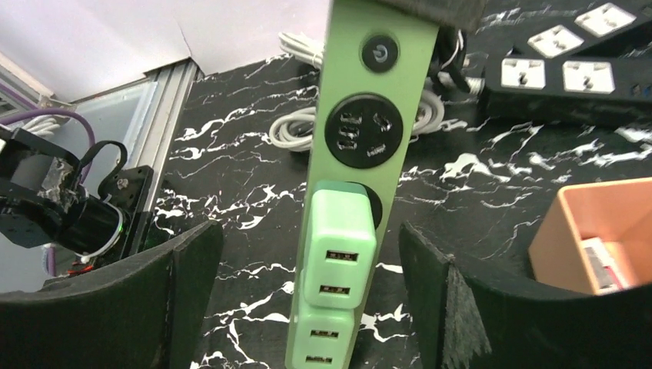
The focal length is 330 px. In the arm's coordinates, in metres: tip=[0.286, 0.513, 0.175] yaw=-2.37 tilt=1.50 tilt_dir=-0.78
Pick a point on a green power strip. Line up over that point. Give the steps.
Green power strip: pixel (370, 92)
Where the gripper would land: (369, 314)
Offset right in the picture ≈ 0.037 m
Offset up in the picture ≈ 0.045 m
Picture right, in the arm's axes = (cos(yaw), sin(yaw)) = (cos(-2.37), sin(-2.37)) = (-0.717, -0.697)
Picture up, in the arm's axes = (-sin(yaw), cos(yaw)) = (0.697, -0.717)
Move = offset right × picture right + offset up × picture up = 0.037 × (-0.717, -0.697) + 0.045 × (0.697, -0.717) = (0.005, -0.058) m
New position = tip + move = (0.286, 0.513) + (0.005, -0.058) = (0.291, 0.455) m
Length of the move = √(0.005² + (-0.058)²) = 0.058 m
Lined up before the move (within 0.02 m)? 0.058 ≥ 0.02, so no
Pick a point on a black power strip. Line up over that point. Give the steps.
Black power strip: pixel (580, 90)
Where the gripper would land: (369, 314)
Offset right in the picture ≈ 0.200 m
Offset up in the picture ≈ 0.150 m
Picture right, in the arm's axes = (cos(yaw), sin(yaw)) = (cos(-2.37), sin(-2.37)) = (-0.717, -0.697)
Picture up, in the arm's axes = (-sin(yaw), cos(yaw)) = (0.697, -0.717)
Move = offset right × picture right + offset up × picture up = 0.200 × (-0.717, -0.697) + 0.150 × (0.697, -0.717) = (-0.039, -0.247) m
New position = tip + move = (0.286, 0.513) + (-0.039, -0.247) = (0.247, 0.266) m
Length of the move = √((-0.039)² + (-0.247)²) = 0.250 m
Lined up before the move (within 0.02 m)? 0.250 ≥ 0.02, so no
